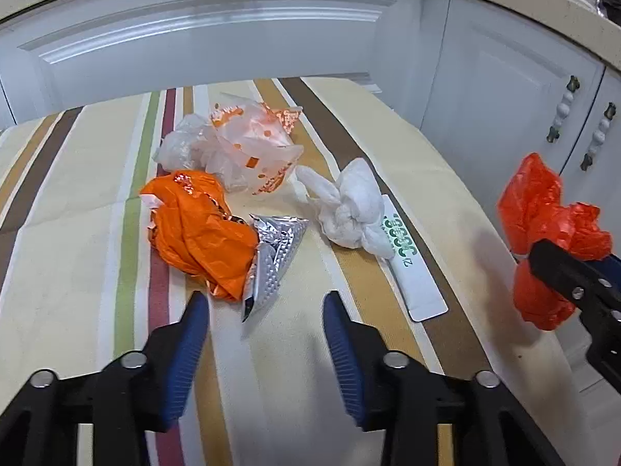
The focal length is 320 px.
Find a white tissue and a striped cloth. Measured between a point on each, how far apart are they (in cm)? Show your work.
White tissue: at (347, 205), depth: about 17.3 cm
Striped cloth: at (12, 259), depth: about 17.7 cm
Gap across the image: about 23.4 cm
Depth gap = 17.7 - 17.3 = 0.4 cm
Total distance = sqrt(gap across the image^2 + depth gap^2) = sqrt(23.4^2 + 0.4^2) = 23.4 cm
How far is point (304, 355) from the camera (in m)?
0.142
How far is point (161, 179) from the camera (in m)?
0.174
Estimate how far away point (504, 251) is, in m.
0.182
